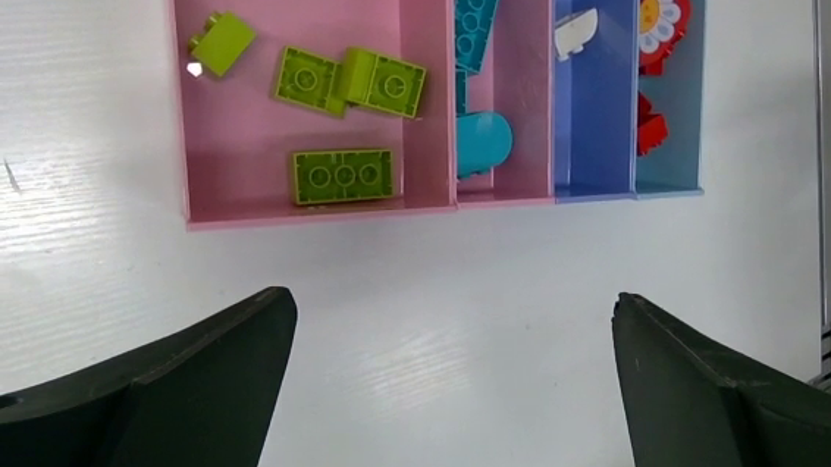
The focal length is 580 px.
1. how far do the fingers have to go forward to get to the wide bin seen at (248, 198)
[mm] No need to be exact. Just the number.
163
2. In this image, is the narrow pink bin seen at (526, 72) less than 100 millimeters from the tips of the fingers?
No
3. What distance along the pointing axis separates the jaws from the paler blue bin seen at (673, 174) in mm? No need to be exact. Just the number.
265
4. For alignment with the paler blue bin seen at (673, 174), is a rightward move of the end effector required?
Yes
